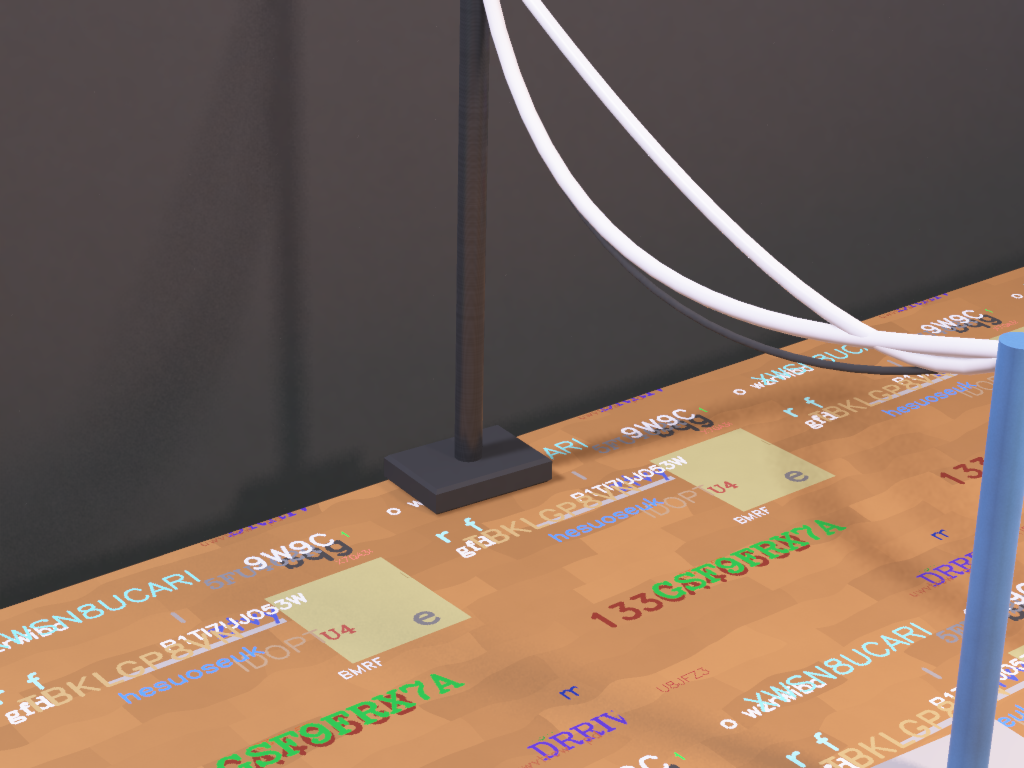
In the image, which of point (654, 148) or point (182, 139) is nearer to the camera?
point (654, 148)

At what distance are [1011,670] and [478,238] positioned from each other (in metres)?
0.341

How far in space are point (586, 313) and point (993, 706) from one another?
1.878 feet

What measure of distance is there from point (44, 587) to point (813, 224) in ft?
1.968

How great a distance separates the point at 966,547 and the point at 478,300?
0.282 m

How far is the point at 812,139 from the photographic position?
151.8 centimetres

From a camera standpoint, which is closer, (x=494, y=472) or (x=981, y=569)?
(x=981, y=569)

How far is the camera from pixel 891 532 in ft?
3.857

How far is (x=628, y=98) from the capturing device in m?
1.396

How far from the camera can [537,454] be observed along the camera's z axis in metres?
1.216

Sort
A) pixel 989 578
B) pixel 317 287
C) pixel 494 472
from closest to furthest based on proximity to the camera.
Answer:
pixel 989 578 → pixel 494 472 → pixel 317 287

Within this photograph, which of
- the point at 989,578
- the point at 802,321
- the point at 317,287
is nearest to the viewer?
the point at 989,578

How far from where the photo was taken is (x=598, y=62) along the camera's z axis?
4.493 feet

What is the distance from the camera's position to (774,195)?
1513 mm

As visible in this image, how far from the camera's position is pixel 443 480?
46.68 inches

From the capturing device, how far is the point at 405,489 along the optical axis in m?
1.201

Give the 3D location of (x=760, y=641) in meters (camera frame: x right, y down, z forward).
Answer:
(0.118, 0.122, 1.073)

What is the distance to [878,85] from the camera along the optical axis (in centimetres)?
154.3

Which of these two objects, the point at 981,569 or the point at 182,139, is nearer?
the point at 981,569

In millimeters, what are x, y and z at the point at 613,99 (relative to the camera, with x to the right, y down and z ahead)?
(46, -130, 1029)

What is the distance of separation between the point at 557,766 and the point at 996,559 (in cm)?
21.6

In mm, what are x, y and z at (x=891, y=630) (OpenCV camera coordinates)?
(182, 119, 1085)

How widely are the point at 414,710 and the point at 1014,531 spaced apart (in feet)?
0.946
